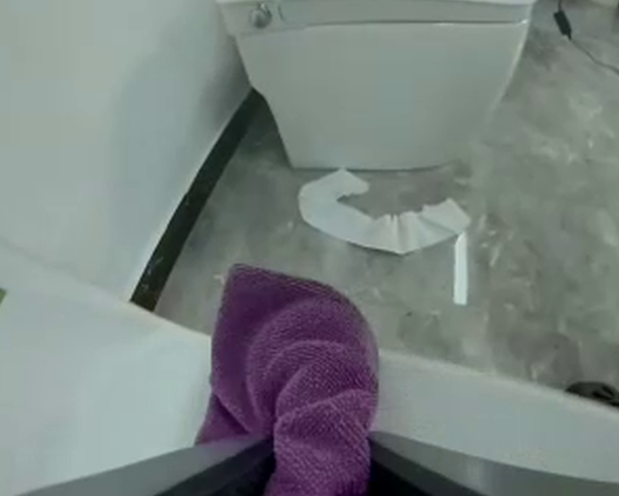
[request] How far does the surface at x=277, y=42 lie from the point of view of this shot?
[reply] Around 617 mm
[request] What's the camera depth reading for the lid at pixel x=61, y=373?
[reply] Around 221 mm
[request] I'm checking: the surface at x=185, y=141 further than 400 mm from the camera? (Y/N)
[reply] Y
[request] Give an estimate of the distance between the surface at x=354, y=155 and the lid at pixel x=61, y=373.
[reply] Around 818 mm
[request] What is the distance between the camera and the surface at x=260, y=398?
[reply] Around 110 mm
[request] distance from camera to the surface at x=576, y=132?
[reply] Around 900 mm
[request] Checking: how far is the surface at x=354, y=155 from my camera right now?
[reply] Around 869 mm
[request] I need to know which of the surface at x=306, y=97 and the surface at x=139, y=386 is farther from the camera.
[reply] The surface at x=306, y=97
